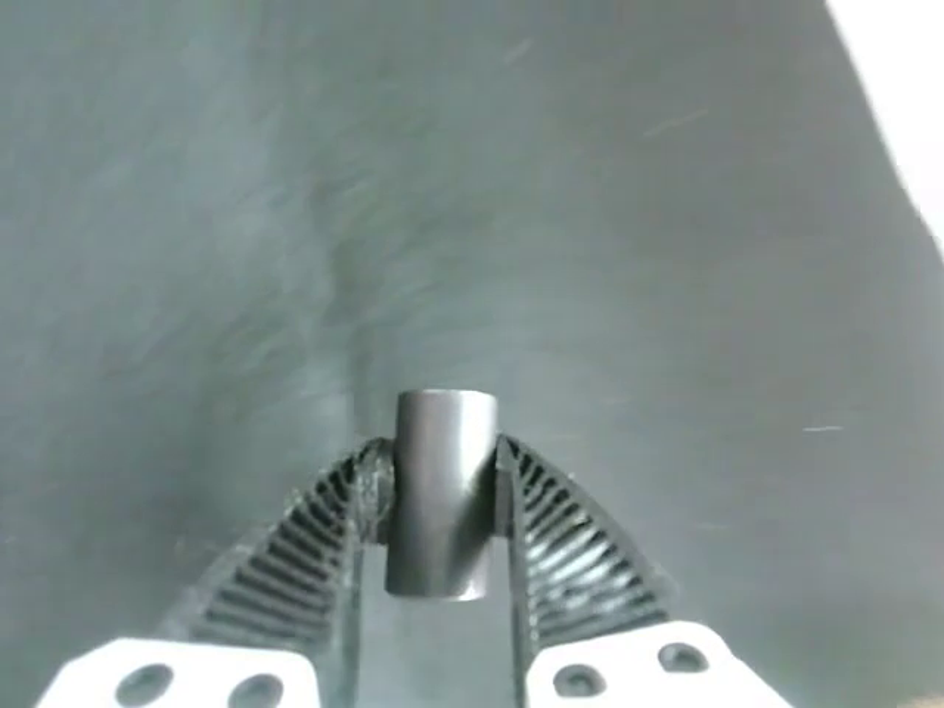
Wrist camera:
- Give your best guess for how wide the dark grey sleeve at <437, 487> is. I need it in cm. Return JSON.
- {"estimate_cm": 1.9}
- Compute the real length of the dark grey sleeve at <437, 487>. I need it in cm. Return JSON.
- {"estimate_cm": 3.7}
